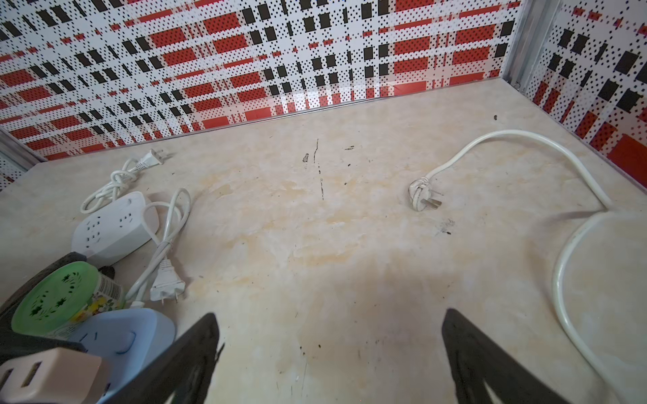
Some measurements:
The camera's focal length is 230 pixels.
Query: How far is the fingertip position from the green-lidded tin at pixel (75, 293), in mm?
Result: Approximately 287 millimetres
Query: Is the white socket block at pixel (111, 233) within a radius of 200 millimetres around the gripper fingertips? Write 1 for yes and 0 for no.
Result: 0
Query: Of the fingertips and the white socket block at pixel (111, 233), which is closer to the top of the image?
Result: The white socket block at pixel (111, 233)
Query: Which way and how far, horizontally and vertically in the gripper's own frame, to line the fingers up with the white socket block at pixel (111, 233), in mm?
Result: Left by 289 millimetres, then down by 91 millimetres
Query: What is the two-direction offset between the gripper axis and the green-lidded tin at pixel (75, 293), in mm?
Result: Left by 250 millimetres, then down by 95 millimetres
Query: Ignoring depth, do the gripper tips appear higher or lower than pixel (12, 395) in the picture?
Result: Higher
